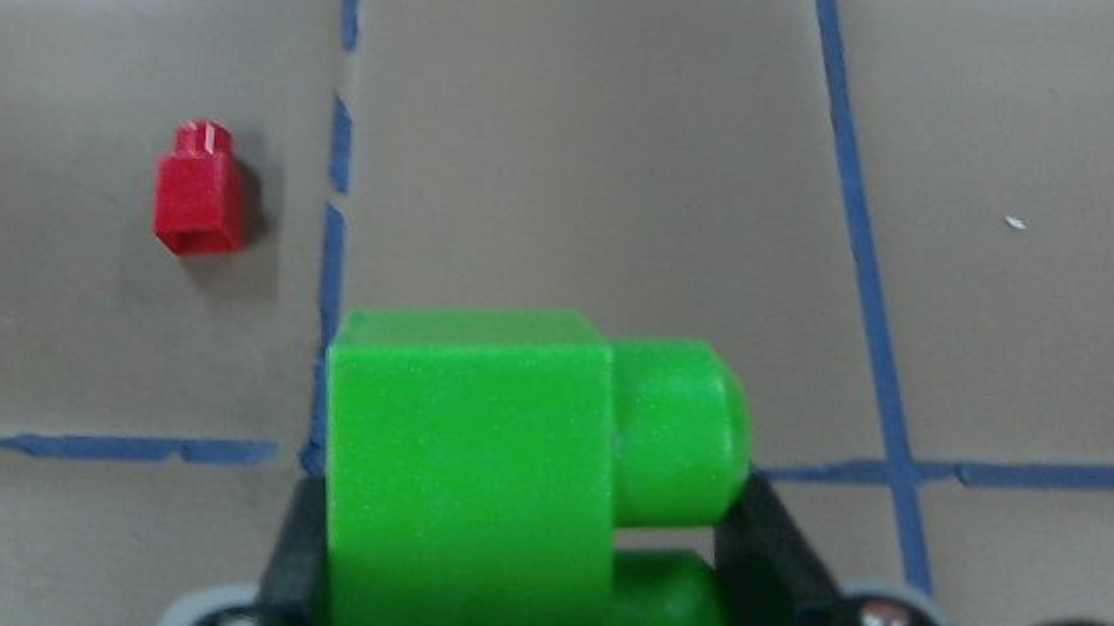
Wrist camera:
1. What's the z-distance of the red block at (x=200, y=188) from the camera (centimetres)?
42.3 centimetres
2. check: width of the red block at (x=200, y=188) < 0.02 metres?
No
